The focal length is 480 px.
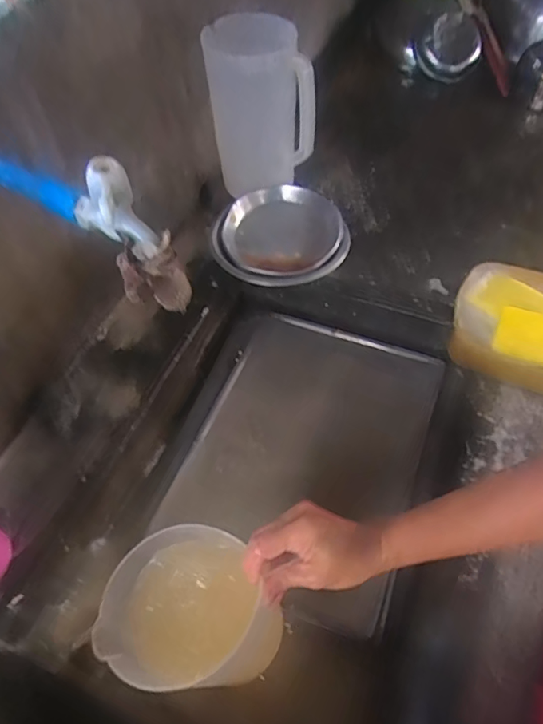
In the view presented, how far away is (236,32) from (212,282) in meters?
0.373

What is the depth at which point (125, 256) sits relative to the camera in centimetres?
38.8

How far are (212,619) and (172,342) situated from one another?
45.0cm

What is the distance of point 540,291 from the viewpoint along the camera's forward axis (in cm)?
69.2

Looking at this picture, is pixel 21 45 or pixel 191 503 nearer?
pixel 21 45

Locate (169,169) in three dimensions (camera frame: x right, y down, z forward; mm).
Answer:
(-167, -316, 830)

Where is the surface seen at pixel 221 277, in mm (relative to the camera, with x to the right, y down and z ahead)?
(-81, -138, 812)

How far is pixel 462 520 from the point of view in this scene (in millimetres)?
382

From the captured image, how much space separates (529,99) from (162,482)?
111.9cm

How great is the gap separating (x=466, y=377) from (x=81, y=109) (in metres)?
0.616

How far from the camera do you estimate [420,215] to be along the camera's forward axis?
0.916 meters

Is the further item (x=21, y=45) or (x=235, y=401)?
(x=235, y=401)

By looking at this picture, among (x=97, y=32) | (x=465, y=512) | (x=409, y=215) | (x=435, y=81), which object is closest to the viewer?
(x=465, y=512)

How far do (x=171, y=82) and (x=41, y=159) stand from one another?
0.297 meters

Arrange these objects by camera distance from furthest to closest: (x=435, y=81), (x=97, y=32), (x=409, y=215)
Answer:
(x=435, y=81)
(x=409, y=215)
(x=97, y=32)

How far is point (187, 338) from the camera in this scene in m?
0.762

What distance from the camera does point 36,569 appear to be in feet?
1.923

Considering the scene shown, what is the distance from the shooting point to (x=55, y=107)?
0.595 metres

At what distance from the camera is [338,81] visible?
4.065ft

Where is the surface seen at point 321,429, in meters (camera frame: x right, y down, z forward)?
(0.080, 0.108, 0.757)

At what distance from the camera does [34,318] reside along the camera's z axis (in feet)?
2.163

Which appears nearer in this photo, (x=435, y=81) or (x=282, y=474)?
(x=282, y=474)

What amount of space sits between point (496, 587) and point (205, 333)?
550 mm
